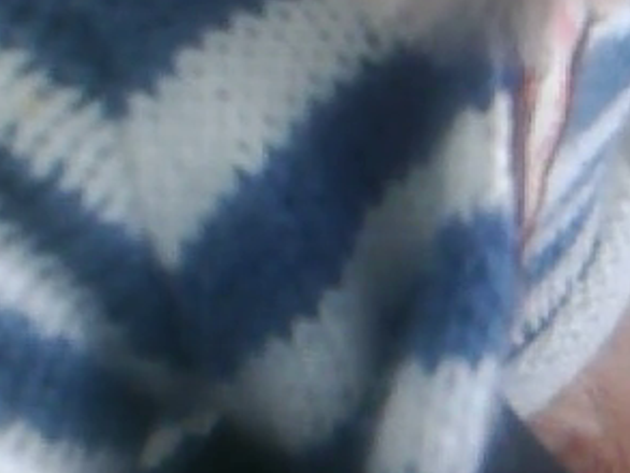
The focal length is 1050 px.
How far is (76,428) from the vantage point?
9.1 cm

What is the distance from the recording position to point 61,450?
3.55 inches

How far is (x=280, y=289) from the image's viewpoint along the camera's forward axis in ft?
0.285

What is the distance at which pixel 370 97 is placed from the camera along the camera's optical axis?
0.281 feet

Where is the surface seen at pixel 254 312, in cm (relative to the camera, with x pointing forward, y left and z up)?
(8.8, 0.5, -0.6)

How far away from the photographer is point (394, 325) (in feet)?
0.279

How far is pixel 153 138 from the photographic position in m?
0.084

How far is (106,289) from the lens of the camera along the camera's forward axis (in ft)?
0.291

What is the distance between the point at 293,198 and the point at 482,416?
0.073 feet

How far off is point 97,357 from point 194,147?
0.066ft

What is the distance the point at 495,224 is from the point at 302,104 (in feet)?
0.060

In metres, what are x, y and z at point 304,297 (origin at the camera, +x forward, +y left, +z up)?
(0.087, 0.001, -0.005)

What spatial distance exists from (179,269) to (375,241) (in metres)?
0.016

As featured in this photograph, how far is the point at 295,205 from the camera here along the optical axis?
8.5 centimetres

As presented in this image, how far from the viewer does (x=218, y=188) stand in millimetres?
85

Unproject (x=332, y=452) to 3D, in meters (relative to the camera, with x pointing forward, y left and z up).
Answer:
(0.087, -0.001, -0.017)
